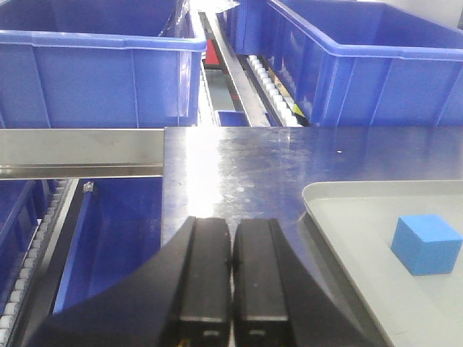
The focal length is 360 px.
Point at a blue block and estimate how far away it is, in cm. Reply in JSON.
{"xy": [426, 243], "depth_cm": 28.0}
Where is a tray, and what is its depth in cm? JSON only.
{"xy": [347, 217], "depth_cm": 36.9}
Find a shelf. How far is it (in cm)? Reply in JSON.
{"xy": [80, 148], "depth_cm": 59.8}
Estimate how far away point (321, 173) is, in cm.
47.0
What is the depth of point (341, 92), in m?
0.607
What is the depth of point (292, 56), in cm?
77.3
